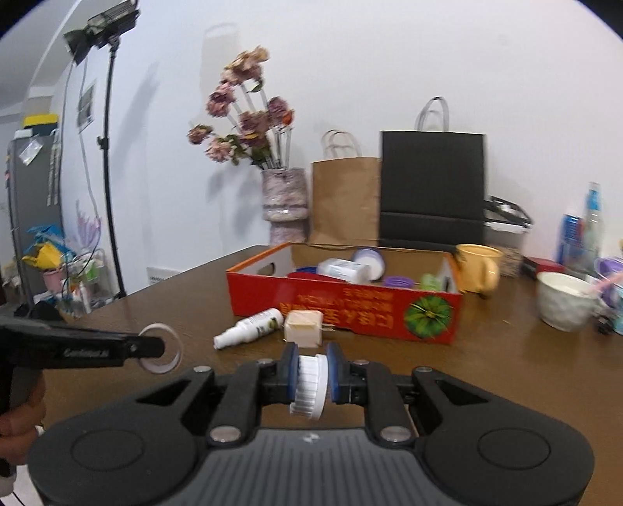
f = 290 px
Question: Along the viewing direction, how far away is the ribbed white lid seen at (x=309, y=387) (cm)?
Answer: 11.4

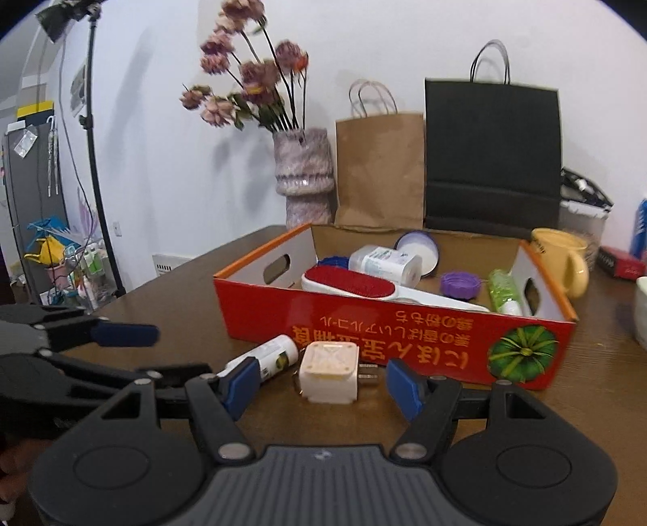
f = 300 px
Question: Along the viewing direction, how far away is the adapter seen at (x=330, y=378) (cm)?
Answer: 21.1

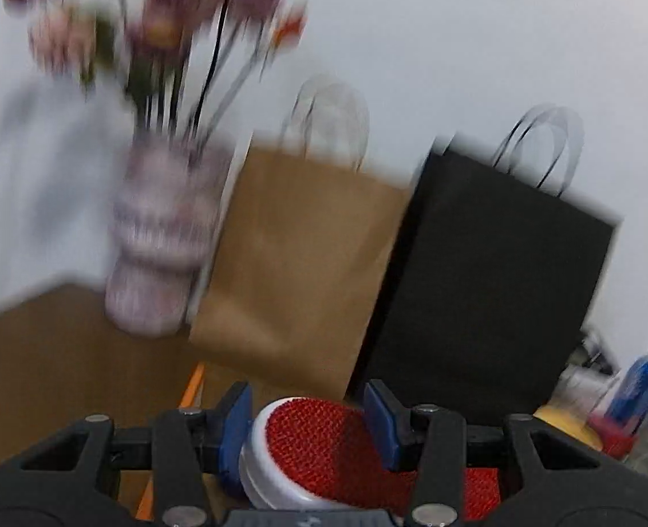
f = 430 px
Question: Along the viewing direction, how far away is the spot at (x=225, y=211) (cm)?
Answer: 53.1

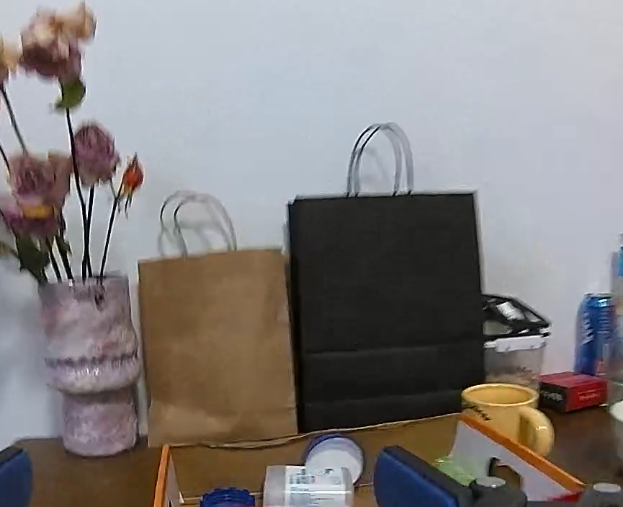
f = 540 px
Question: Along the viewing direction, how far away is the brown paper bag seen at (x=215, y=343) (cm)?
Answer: 69.9

